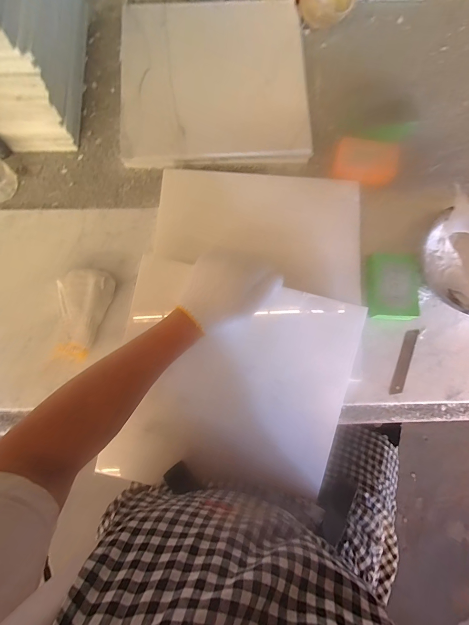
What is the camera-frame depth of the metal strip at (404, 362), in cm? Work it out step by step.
Edge pixels: (413, 329), (394, 395)
Actual span across the line of sight ≈ 10.0 cm
Apparent span = sqrt((413 - 394)^2 + (395 - 329)^2) = 69 px
Focal length ≈ 300 px
Depth = focal length * actual span / apparent span = 300 * 10.0 / 69 = 43.5 cm
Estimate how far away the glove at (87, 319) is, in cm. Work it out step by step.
Edge pixels: (84, 268), (81, 362)
Actual span across the line of sight ≈ 13.3 cm
Apparent span = sqrt((84 - 81)^2 + (362 - 268)^2) = 94 px
Depth = focal length * actual span / apparent span = 300 * 13.3 / 94 = 42.4 cm
